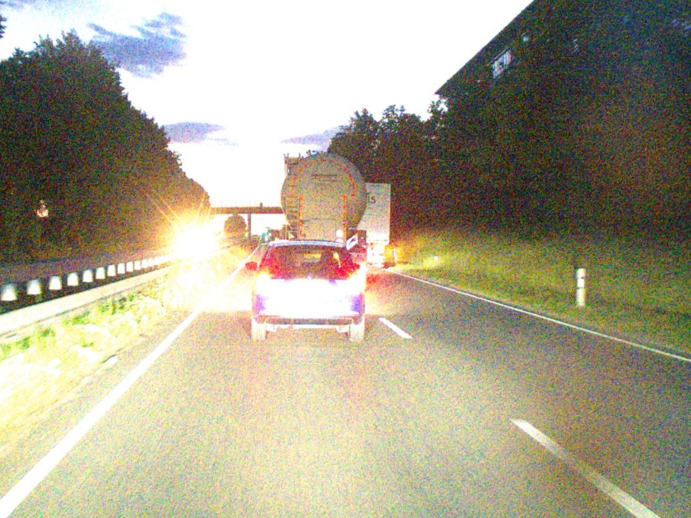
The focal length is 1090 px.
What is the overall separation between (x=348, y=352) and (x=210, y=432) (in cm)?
618

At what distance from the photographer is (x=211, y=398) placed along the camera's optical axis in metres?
10.4

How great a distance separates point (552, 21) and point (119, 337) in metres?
41.1

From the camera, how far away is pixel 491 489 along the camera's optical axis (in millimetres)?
6869

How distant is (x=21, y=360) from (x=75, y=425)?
993 mm

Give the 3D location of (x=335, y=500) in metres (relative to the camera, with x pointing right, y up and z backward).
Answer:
(-0.06, -1.34, -6.44)

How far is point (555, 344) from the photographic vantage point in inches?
653

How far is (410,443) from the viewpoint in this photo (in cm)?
827

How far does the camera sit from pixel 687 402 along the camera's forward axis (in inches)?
422

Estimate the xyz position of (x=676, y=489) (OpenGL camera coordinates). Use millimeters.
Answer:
(2049, -1358, -6928)

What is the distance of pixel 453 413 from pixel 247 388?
2.34 m

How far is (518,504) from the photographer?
6529 millimetres

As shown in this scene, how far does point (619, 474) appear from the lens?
7.30 m

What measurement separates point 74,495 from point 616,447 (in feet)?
13.4

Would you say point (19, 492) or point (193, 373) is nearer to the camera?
point (19, 492)

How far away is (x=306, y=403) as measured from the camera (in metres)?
10.1

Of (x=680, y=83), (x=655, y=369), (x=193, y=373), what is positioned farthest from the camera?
(x=680, y=83)

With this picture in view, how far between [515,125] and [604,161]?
5.68 meters

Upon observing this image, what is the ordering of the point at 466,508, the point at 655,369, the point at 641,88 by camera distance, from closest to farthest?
1. the point at 466,508
2. the point at 655,369
3. the point at 641,88

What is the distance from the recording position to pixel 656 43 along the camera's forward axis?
179ft

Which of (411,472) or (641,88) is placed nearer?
(411,472)

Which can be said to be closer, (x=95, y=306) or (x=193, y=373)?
(x=193, y=373)

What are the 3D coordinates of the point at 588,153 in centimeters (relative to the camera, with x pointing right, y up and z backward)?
(1061, 440, -4820)
